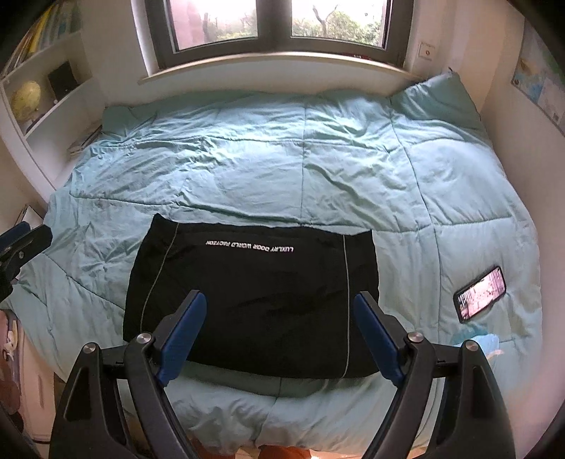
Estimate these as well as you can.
Operator: Determine the distance from the spot at (x=189, y=227) to the spot at (x=323, y=61).
A) 0.245 m
B) 0.833 m
C) 0.133 m
D) 0.452 m
Robot: B
Operator: How far does the spot at (x=189, y=227) lie from the point of view of this shot?
A) 0.246 m
B) 0.482 m
C) 0.942 m
Robot: B
Operator: How far from the camera would you say the spot at (x=204, y=167) is?
A) 0.450 m
B) 0.663 m
C) 0.977 m
Robot: B
